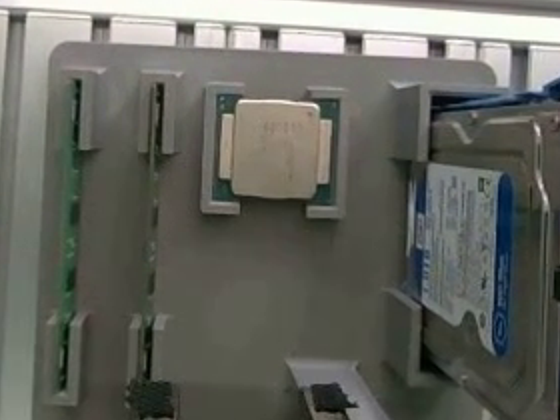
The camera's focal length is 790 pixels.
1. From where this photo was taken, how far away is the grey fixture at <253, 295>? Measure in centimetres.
~36.9 cm.
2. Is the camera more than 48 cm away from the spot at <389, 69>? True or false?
False.
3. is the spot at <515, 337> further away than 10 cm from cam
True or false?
True.
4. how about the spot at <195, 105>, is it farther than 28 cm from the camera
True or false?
True.
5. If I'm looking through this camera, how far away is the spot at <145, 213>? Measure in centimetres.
~36.0 cm.
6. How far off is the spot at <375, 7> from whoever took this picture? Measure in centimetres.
~37.3 cm.
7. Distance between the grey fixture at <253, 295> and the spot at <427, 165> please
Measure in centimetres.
~9.8 cm.
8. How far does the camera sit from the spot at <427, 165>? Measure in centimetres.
~34.3 cm.
